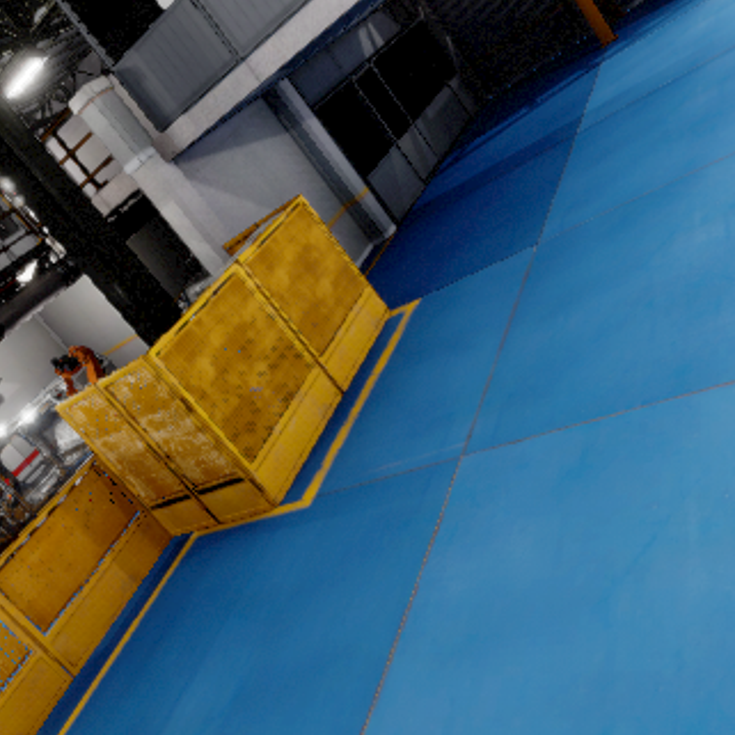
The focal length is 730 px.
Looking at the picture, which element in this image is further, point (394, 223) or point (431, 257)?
point (394, 223)

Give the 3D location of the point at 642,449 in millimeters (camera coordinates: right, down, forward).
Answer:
(1877, 535, 5423)

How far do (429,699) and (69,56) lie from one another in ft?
81.0

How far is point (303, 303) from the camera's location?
9684 mm

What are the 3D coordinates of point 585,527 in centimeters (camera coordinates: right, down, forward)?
(140, 102, 516)

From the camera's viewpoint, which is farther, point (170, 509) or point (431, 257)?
point (431, 257)

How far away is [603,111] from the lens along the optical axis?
12.6 meters

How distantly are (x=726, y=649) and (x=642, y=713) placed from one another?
0.52 m

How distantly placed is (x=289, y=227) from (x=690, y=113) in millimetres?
5564

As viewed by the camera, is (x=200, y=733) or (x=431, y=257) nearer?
(x=200, y=733)

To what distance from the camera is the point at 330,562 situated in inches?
264

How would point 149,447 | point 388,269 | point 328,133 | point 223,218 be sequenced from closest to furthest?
1. point 149,447
2. point 223,218
3. point 388,269
4. point 328,133

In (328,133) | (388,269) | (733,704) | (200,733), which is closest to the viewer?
(733,704)

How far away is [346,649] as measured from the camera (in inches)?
223

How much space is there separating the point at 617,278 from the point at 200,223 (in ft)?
21.2

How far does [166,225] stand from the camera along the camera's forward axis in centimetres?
2064

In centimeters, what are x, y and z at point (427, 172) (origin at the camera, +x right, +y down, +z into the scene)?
(131, -460, 1689)

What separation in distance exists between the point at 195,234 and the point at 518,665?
8583 millimetres

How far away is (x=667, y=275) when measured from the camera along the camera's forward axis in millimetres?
7056

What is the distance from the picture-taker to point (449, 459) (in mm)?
6854

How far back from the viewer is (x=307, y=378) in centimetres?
929

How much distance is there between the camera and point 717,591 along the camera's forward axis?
422cm

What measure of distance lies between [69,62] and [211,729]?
24.4m
